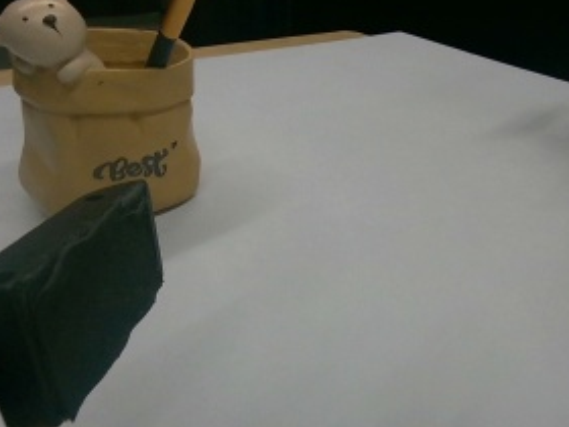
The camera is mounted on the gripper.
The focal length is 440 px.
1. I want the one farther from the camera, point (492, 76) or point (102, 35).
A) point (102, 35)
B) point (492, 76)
B) point (492, 76)
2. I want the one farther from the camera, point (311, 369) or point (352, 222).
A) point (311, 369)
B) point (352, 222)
B) point (352, 222)
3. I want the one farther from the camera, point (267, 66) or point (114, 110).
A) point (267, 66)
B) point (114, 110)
A) point (267, 66)
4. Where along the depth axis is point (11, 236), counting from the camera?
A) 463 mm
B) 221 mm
B) 221 mm
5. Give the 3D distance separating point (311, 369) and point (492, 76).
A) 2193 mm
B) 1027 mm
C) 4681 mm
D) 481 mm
D) 481 mm
